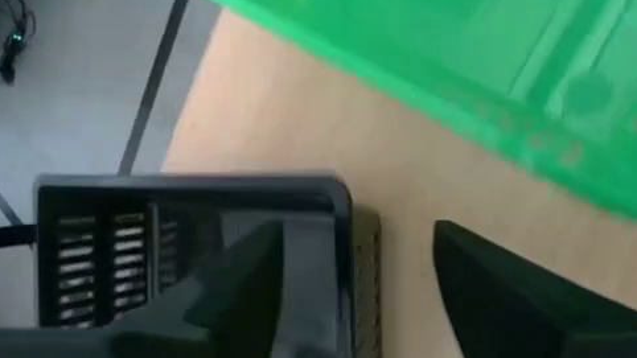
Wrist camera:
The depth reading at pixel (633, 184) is 12.8cm.
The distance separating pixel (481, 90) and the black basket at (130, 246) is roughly 21.6cm.
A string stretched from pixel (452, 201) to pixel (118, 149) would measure 167.8cm.
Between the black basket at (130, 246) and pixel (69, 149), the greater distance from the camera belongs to pixel (69, 149).
